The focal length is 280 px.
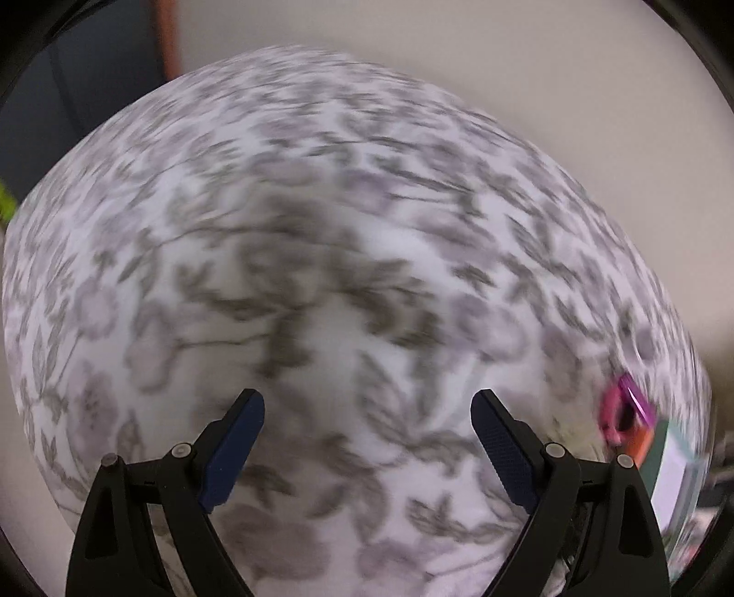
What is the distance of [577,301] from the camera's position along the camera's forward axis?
208mm

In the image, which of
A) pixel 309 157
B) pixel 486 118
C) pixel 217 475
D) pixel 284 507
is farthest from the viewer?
pixel 486 118

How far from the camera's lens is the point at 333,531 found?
0.121 m

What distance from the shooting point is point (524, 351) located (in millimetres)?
180

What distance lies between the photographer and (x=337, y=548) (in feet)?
0.384

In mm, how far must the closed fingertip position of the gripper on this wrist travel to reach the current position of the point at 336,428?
34

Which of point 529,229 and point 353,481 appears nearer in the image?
point 353,481

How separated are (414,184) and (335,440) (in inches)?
8.20

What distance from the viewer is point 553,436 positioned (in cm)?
15.9

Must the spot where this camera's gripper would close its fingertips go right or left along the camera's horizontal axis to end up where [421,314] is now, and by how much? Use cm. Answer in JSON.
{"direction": "right", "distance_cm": 3.6}

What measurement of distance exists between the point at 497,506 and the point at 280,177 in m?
0.292

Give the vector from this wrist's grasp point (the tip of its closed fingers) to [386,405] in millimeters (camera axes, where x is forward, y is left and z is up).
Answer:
(23, -12, -16)

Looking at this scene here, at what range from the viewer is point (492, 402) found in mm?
96

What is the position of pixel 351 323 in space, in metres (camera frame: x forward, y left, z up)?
(0.168, 0.009, -0.005)

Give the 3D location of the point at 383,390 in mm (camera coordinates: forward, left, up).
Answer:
(156, -10, -42)

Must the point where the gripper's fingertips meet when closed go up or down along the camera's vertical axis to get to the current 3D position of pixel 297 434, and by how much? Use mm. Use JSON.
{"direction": "down", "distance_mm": 29}

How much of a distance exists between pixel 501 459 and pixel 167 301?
202 mm

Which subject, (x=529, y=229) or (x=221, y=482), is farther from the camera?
(x=529, y=229)

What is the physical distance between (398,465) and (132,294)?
210 mm

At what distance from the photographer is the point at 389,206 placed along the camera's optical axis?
0.209 m

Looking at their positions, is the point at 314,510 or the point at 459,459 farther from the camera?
the point at 459,459

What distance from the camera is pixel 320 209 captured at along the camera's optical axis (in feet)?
0.648

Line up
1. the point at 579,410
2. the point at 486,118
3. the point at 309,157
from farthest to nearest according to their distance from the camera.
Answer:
the point at 486,118, the point at 309,157, the point at 579,410

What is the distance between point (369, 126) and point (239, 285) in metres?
0.219

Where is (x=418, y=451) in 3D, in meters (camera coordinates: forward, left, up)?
(0.146, -0.030, -0.078)

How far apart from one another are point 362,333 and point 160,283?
0.474 ft

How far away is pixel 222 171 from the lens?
0.662 feet
